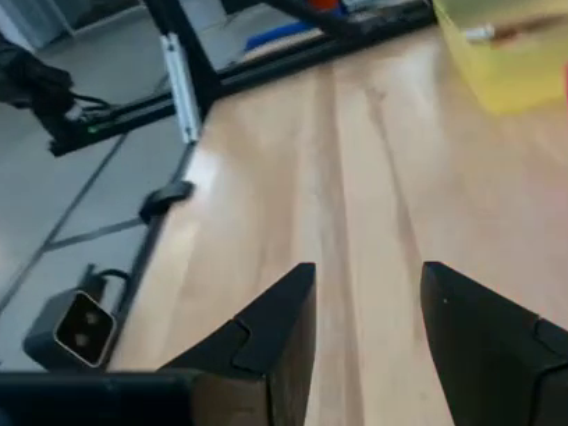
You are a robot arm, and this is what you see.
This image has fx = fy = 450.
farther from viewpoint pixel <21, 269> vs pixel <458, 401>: pixel <21, 269>
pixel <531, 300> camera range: 9 inches
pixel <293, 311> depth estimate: 3 inches
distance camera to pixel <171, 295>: 14 inches
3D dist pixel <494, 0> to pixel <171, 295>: 18 inches
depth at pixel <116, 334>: 14 inches
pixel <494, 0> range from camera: 19 inches
